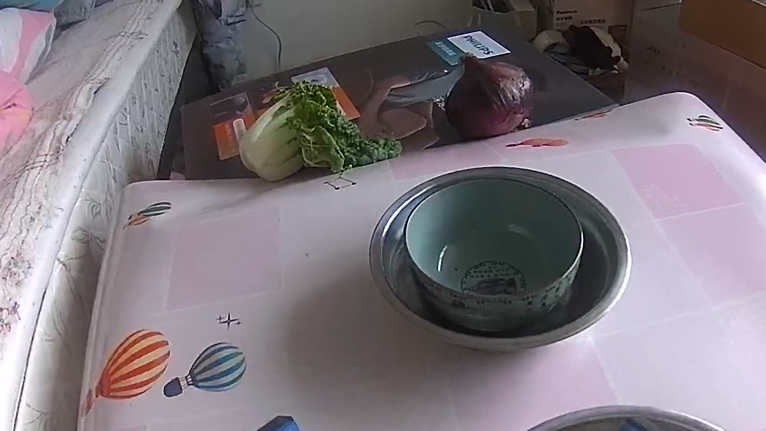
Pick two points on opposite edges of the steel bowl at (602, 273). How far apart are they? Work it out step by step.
Real size ≈ 16.6 cm
Edges: (370, 259), (629, 259)
Size in pixels = 629 − 370 = 259 px
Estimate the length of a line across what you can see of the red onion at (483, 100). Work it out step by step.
Real size ≈ 9.0 cm
Edges: (449, 94), (531, 110)
Size in pixels = √((531 − 449)² + (110 − 94)²) = 84 px
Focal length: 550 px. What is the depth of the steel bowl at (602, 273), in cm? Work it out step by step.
Depth = focal length × real size ÷ size in pixels = 550 × 16.6 ÷ 259 = 35.3 cm
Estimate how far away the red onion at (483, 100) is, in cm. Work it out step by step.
Depth = focal length × real size ÷ size in pixels = 550 × 9.0 ÷ 84 = 58.9 cm
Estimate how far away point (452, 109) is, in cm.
57.1
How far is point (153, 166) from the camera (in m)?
0.841
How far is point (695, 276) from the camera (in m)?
0.394
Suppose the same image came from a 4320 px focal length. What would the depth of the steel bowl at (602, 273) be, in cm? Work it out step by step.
Depth = focal length × real size ÷ size in pixels = 4320 × 16.6 ÷ 259 = 276.9 cm
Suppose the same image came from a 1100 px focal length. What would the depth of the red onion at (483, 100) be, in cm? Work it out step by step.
Depth = focal length × real size ÷ size in pixels = 1100 × 9.0 ÷ 84 = 117.9 cm
